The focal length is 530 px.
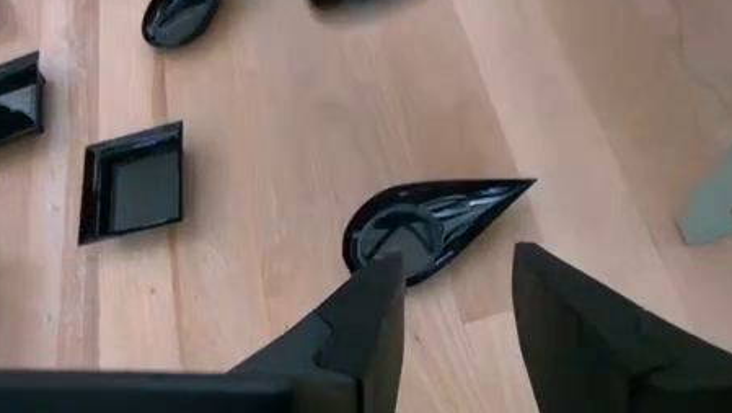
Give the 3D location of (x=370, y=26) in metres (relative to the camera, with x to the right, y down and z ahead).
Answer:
(0.003, -0.108, 0.311)

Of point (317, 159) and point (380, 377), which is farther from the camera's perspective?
point (317, 159)

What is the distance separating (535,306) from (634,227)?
0.578ft

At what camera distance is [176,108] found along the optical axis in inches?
12.84

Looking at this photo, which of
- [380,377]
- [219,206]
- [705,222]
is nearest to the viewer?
[380,377]

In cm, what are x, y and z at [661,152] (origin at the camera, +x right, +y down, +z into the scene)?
(14.3, -2.6, 24.4)

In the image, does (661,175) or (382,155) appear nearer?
(661,175)

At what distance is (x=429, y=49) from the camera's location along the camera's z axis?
0.295m

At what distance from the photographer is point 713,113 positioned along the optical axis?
24.3 cm

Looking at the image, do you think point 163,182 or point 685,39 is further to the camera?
point 163,182

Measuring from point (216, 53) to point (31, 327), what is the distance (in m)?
0.186

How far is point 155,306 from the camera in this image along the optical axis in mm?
284

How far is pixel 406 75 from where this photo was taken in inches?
11.54

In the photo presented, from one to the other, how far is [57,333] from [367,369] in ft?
0.939

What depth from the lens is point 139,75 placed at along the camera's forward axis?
13.50 inches

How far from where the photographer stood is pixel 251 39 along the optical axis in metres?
0.330

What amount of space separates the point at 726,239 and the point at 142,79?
0.339 meters

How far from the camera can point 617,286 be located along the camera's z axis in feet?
0.754

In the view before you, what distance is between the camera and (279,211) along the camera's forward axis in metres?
0.285

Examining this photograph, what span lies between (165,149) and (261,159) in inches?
2.31

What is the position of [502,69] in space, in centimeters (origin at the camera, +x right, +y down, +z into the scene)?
(7.5, -7.5, 27.9)

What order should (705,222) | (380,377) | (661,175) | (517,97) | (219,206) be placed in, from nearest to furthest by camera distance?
(380,377), (705,222), (661,175), (517,97), (219,206)

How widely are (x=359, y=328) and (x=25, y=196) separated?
13.12 inches
